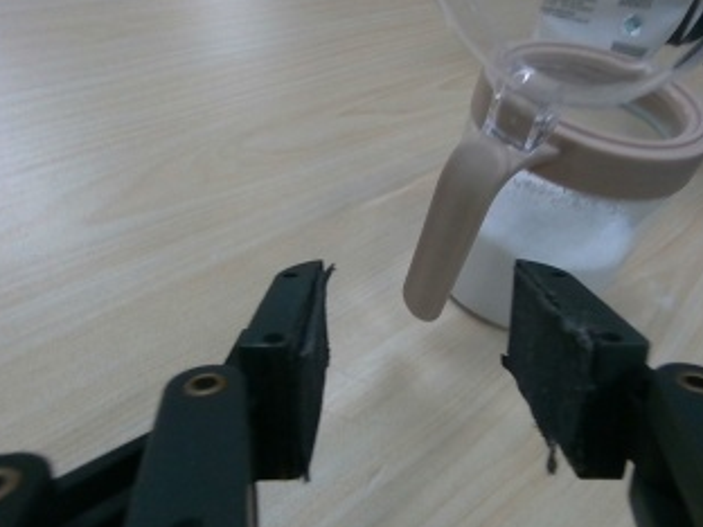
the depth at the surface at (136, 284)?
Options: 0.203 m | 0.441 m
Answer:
0.203 m
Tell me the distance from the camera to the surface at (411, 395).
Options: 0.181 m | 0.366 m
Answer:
0.181 m
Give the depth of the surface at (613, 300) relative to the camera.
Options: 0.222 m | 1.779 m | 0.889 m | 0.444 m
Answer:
0.222 m
